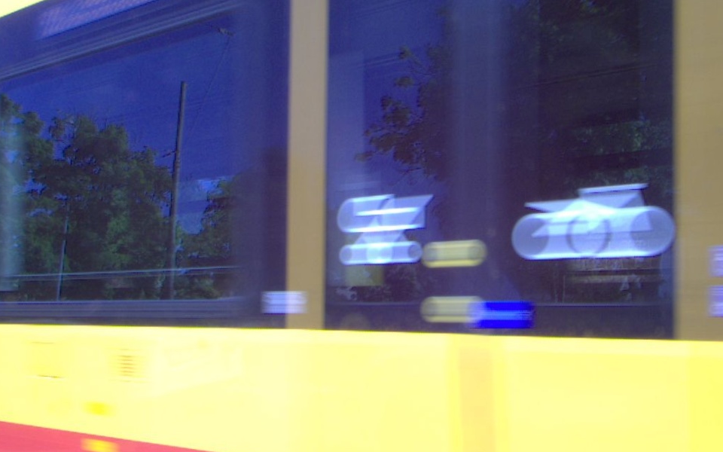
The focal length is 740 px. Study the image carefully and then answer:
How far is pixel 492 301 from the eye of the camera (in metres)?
2.34

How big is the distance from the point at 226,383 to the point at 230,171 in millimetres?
832

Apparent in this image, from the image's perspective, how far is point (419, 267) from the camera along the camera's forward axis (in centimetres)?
253

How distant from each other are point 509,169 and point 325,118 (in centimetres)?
341

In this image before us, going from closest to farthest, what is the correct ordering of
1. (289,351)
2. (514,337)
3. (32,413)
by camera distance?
(514,337)
(289,351)
(32,413)

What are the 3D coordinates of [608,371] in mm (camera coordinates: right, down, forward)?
(725, 407, 2090)

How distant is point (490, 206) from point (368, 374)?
0.73 m

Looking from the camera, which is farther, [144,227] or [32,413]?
[32,413]

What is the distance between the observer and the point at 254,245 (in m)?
2.94

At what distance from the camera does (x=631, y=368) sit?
2.04 metres

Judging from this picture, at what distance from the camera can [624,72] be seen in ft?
7.15

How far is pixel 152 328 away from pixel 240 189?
2.60 ft

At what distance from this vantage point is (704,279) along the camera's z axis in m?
1.94

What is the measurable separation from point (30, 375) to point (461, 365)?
257 cm

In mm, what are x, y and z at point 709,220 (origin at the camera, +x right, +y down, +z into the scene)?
(950, -18, 1952)

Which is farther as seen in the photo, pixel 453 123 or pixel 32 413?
pixel 32 413

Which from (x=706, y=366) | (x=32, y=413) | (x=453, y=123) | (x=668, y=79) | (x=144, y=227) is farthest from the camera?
(x=32, y=413)

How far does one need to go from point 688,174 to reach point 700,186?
46 mm

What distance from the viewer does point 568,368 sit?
2.16 m

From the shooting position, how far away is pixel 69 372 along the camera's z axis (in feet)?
12.2

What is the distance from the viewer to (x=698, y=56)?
2007 mm

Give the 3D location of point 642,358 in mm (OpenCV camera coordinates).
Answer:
(808, 366, 2037)
